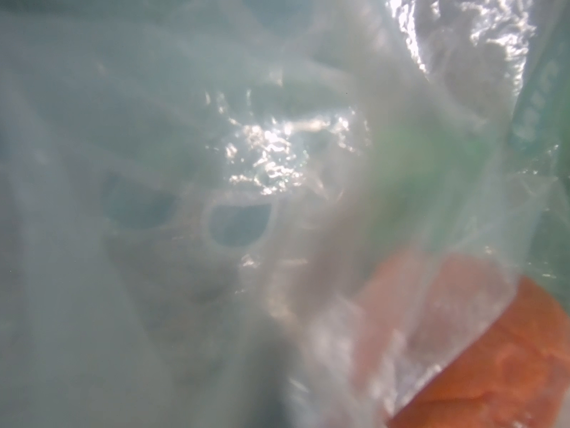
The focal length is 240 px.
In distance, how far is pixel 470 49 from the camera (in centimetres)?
11.2

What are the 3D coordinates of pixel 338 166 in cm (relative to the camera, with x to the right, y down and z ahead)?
(1.6, -1.3, 7.3)

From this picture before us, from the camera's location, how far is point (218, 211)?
2.55 inches

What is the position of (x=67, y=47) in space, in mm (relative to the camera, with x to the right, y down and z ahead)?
(-50, -35, 54)

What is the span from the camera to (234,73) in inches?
2.39

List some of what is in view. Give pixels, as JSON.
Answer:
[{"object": "oranges", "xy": [480, 352]}, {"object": "zip-top bag", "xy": [165, 186]}]

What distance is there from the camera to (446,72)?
4.14 inches

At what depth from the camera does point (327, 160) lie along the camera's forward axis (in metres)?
0.072

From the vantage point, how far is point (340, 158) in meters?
0.074

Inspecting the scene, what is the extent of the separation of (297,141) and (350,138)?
0.066 feet

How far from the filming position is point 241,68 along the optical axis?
0.061 m

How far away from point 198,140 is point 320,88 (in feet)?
0.120

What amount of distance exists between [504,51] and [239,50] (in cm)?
14.1

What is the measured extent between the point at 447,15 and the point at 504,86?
0.053 meters

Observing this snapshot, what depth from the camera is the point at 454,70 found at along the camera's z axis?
108 millimetres
